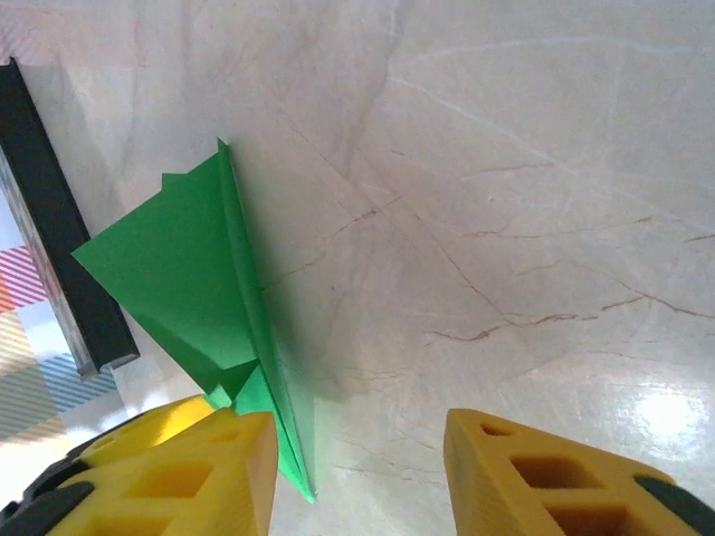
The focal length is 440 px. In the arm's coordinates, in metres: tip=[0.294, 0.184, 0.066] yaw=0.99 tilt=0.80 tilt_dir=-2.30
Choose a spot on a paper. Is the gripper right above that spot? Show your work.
Paper: pixel (174, 261)
Going straight down, the gripper lands at: (495, 339)
Offset right in the picture: about -0.140 m
Offset up in the picture: about 0.000 m
Picture right, in the arm's axes = (cos(yaw), sin(yaw)) = (cos(0.99), sin(0.99)) = (0.549, 0.836)
Picture up, in the arm's axes = (-sin(yaw), cos(yaw)) = (-0.836, 0.549)
Move = offset right * picture right + offset up * picture up = -0.140 * (0.549, 0.836) + 0.000 * (-0.836, 0.549) = (-0.077, -0.117) m
Goal = tip + move = (0.294, 0.184) + (-0.077, -0.117) = (0.217, 0.067) m
Distance to move = sqrt((-0.077)^2 + (-0.117)^2) = 0.140 m
Lined up (within 0.02 m)? 0.140 >= 0.02, so no
